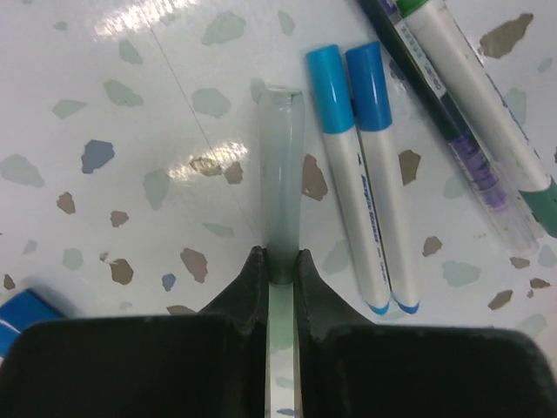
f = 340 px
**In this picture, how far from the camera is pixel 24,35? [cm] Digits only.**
12.7

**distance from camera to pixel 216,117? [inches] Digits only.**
5.4

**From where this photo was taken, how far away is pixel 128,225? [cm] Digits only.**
16.2

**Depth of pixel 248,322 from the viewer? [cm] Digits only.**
7.2

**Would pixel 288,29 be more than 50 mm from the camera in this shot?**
Yes

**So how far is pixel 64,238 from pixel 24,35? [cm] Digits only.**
8.8

